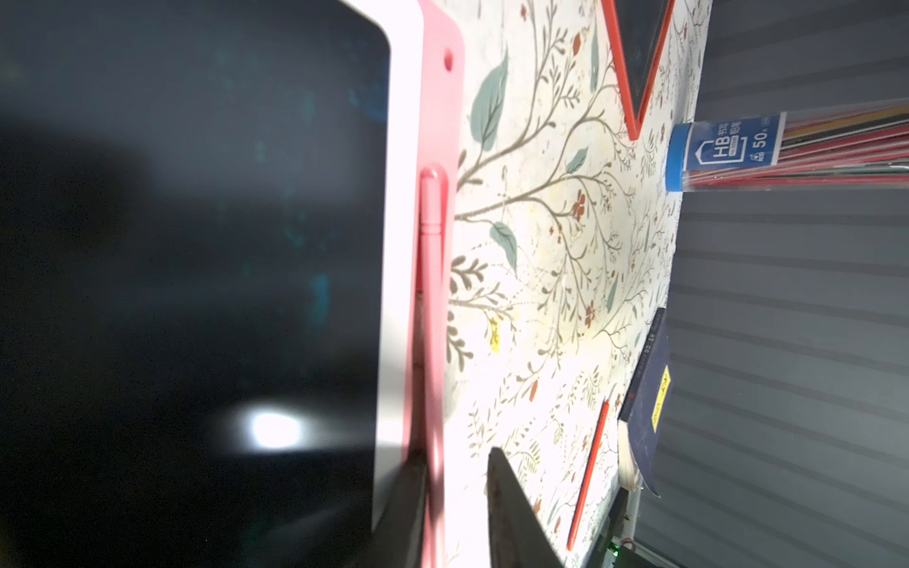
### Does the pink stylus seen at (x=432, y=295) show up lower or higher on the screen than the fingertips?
Higher.

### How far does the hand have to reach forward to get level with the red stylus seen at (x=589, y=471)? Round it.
4 in.

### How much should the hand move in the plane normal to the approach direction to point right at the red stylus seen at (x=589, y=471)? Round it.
Right 4 in / down 6 in.

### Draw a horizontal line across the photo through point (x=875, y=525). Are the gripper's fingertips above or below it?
Above.

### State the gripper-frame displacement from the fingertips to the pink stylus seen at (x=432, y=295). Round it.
Left 0 in / up 2 in / forward 1 in.

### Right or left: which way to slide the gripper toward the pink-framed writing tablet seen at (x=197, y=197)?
Left.

